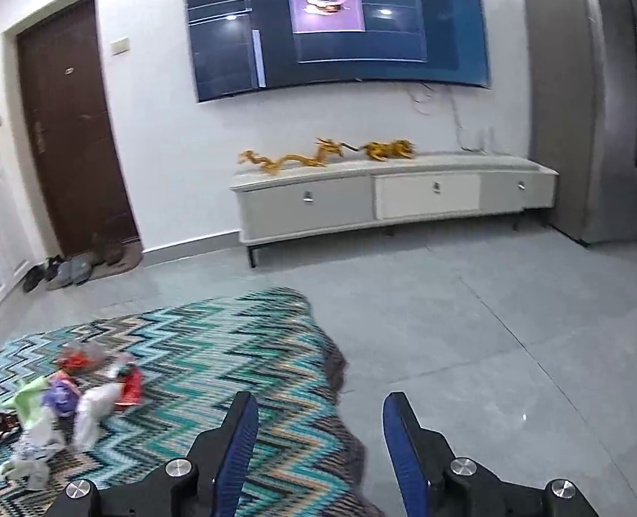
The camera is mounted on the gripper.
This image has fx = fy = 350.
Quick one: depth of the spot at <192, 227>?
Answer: Around 1.79 meters.
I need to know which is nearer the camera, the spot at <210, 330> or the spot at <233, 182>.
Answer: The spot at <210, 330>, it seems.
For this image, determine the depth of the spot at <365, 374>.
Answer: 0.96 meters.
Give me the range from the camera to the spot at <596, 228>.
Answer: The depth is 1.53 meters.
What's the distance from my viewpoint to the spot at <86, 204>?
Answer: About 2.08 meters.
